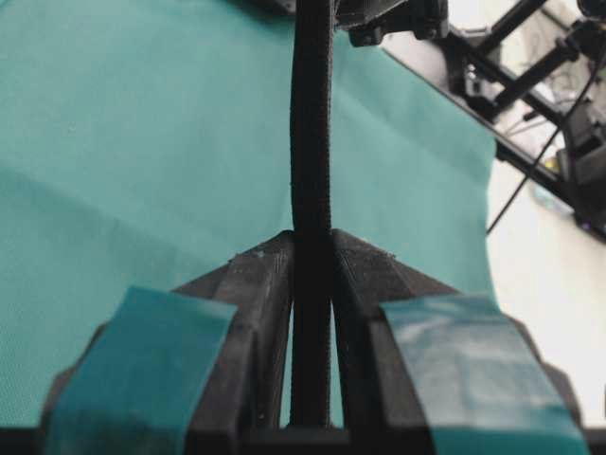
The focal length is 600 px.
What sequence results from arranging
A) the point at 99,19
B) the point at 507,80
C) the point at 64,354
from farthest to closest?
the point at 507,80 → the point at 99,19 → the point at 64,354

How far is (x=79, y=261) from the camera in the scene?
32.7 centimetres

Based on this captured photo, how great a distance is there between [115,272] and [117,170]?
72 millimetres

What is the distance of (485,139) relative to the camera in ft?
2.246

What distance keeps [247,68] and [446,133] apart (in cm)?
24.4

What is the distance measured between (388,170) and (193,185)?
0.700 ft

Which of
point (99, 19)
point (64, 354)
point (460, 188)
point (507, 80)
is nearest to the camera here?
point (64, 354)

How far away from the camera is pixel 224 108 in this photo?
1.522 feet

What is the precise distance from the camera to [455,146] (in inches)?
25.34

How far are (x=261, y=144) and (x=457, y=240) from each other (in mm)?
212

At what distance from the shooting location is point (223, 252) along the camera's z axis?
386 mm

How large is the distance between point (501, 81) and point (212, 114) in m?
0.482

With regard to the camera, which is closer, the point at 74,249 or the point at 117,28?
the point at 74,249

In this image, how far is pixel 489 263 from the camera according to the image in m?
0.574

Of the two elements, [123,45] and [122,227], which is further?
[123,45]

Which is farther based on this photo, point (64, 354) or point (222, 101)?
point (222, 101)

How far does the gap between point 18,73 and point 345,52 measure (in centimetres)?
32.3

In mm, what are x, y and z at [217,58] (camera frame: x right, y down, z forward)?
(-62, -134, 493)

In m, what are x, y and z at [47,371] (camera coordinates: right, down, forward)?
(-0.119, 0.072, 0.292)

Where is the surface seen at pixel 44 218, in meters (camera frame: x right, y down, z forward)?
(-0.136, -0.002, 0.329)

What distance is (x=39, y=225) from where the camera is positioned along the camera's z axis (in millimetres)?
325

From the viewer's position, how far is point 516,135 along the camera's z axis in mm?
787

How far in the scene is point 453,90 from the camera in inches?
28.98
